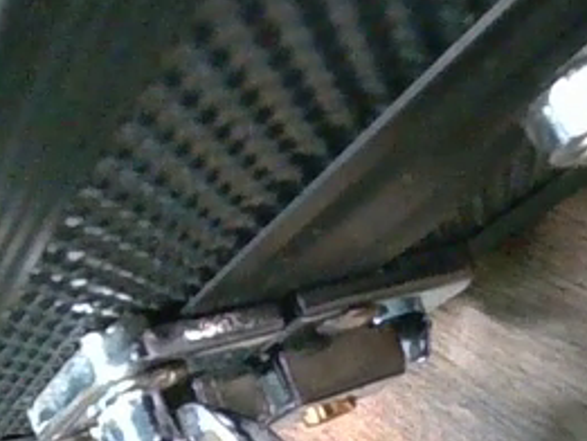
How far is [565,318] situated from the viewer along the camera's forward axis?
9.0 centimetres

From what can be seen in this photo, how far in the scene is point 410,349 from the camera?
9.1cm

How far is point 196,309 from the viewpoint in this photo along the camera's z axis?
0.228ft

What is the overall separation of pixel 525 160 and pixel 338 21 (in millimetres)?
32

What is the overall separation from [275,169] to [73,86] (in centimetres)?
1.6

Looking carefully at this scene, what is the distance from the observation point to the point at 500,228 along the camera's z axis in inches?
3.41

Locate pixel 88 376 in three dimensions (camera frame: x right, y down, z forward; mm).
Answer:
(-16, 12, 70)

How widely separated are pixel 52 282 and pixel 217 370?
0.024 metres

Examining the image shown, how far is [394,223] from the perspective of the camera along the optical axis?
0.068 m

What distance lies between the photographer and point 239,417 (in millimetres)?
75

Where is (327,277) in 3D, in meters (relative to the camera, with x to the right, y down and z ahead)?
(0.003, 0.005, 0.076)

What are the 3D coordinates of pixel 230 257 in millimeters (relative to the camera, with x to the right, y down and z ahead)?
(-4, 3, 62)

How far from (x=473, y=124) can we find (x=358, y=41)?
1.5 cm

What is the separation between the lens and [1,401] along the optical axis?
0.254 ft

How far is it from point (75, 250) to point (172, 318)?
0.061 ft

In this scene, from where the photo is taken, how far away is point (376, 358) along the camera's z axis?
88 mm

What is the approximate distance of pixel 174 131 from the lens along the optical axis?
44 millimetres

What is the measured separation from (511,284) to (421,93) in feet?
0.174
